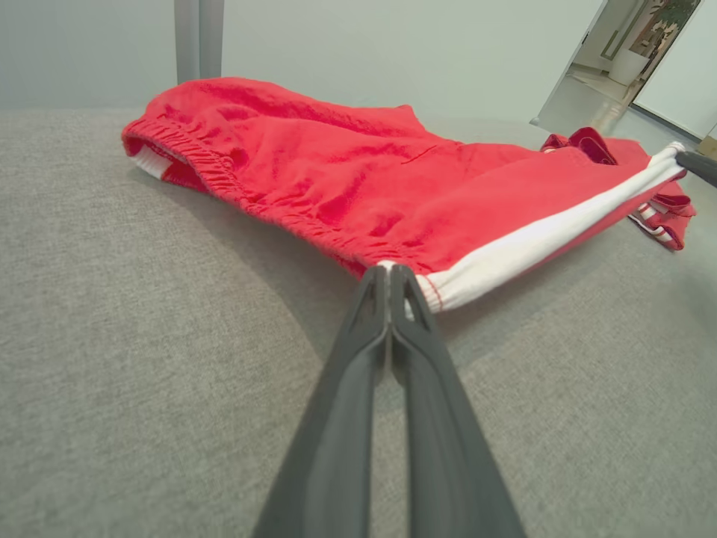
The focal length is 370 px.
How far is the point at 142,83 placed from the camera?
1.709 ft

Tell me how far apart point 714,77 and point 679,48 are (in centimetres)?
41.8

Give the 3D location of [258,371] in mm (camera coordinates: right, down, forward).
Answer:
(-39, 40, 144)

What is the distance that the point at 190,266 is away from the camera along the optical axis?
0.172 metres

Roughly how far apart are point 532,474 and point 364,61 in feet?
2.397

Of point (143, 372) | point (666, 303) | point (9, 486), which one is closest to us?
point (9, 486)

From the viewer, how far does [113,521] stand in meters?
0.104

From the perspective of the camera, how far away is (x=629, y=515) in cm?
14.9

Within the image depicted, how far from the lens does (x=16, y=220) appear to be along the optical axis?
16.6 cm

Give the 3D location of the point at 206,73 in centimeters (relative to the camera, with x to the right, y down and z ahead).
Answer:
(-23.7, -30.7, 56.7)

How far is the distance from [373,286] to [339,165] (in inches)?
6.44

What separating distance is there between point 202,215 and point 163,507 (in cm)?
13.5

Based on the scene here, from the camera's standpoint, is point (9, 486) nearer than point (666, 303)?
Yes

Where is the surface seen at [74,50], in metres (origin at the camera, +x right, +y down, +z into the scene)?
(-0.361, -0.278, 0.454)

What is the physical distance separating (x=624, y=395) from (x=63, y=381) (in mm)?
256

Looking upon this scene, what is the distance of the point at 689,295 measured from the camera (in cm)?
29.2

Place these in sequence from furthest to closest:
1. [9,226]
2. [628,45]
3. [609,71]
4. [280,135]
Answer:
[609,71]
[628,45]
[280,135]
[9,226]

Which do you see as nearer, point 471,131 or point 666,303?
point 666,303

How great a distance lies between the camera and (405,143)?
0.972 feet

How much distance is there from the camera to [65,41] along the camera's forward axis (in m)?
0.444

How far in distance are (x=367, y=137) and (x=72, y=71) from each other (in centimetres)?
44.9

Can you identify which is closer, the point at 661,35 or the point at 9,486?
the point at 9,486

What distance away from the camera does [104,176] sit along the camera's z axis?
0.203 m
